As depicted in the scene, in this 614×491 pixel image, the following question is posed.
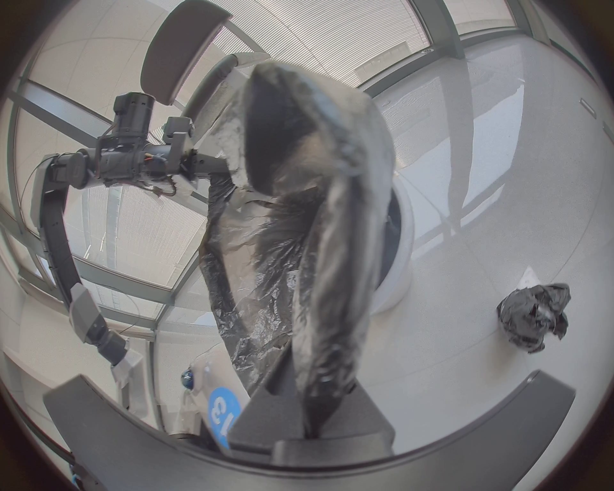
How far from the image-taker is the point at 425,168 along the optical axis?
0.36m

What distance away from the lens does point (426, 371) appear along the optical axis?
234 mm

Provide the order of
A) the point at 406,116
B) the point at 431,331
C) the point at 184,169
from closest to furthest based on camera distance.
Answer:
the point at 184,169, the point at 431,331, the point at 406,116

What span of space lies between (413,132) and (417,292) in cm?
48.6

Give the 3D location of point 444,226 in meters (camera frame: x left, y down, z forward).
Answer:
(-0.304, -0.043, 0.297)

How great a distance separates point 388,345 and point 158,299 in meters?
1.96

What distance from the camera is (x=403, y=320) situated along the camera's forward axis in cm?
30.2

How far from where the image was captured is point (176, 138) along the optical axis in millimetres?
143

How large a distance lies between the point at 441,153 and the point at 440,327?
0.43 meters

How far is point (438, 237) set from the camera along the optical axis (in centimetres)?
30.0

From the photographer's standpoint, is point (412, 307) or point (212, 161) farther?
point (412, 307)

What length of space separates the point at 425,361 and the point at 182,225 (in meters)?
1.35

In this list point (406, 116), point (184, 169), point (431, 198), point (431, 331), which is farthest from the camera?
point (406, 116)

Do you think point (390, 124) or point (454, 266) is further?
point (390, 124)

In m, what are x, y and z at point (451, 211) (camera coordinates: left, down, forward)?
(-0.326, -0.078, 0.293)

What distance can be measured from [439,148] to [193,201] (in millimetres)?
702

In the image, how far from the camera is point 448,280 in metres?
0.27

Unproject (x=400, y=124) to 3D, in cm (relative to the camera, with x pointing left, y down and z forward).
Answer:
(-32.9, -42.4, 44.8)

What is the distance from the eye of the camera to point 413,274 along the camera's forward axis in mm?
314

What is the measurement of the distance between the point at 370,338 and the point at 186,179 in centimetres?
45.5

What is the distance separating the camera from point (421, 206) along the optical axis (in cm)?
34.4

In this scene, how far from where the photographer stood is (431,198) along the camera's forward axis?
332 millimetres

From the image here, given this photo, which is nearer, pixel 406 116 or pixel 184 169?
pixel 184 169
